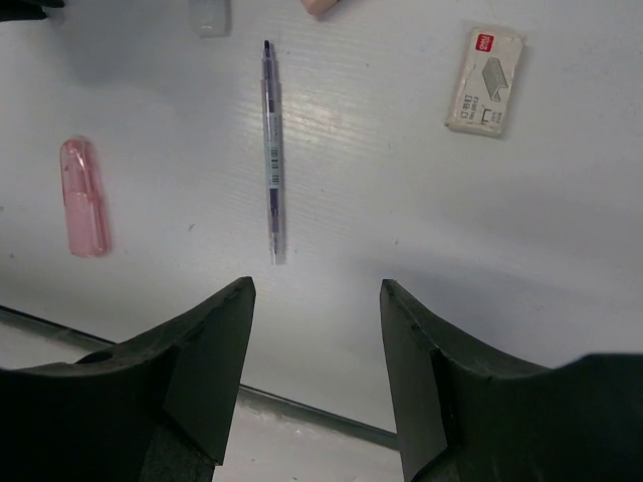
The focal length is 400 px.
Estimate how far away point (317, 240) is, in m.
0.268
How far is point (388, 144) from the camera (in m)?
0.249
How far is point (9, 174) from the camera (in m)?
0.301
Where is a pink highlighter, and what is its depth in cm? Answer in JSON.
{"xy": [87, 230], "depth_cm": 28.6}
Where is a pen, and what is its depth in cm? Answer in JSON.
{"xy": [271, 92], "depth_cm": 25.2}
